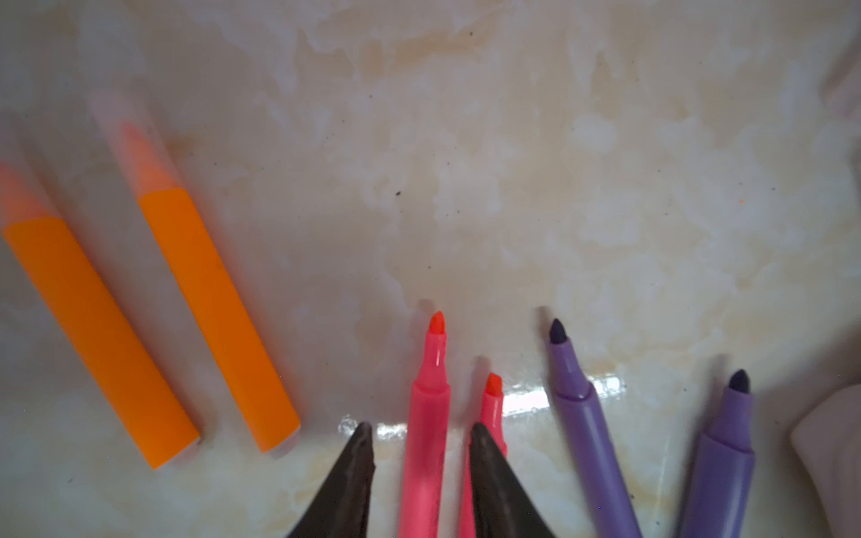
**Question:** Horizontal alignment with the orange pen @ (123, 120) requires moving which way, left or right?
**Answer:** Left!

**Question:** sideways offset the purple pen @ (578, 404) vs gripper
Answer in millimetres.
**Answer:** About 59 millimetres to the right.

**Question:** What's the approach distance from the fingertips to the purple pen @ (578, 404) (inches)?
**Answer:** 0.6 inches more.

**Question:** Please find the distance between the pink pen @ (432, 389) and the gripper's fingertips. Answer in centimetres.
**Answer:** The gap is 2.0 centimetres.

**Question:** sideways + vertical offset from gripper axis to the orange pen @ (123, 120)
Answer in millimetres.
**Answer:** The gripper should go 109 millimetres to the left and 84 millimetres up.

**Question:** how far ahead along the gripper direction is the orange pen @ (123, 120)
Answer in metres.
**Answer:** Around 0.064 metres to go.

